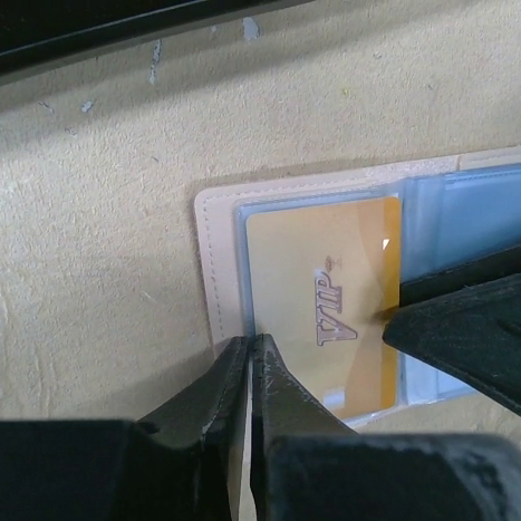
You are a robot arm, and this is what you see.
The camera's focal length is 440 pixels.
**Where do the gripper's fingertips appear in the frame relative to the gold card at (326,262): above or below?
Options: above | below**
below

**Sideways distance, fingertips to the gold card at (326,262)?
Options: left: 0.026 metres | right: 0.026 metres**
right: 0.026 metres

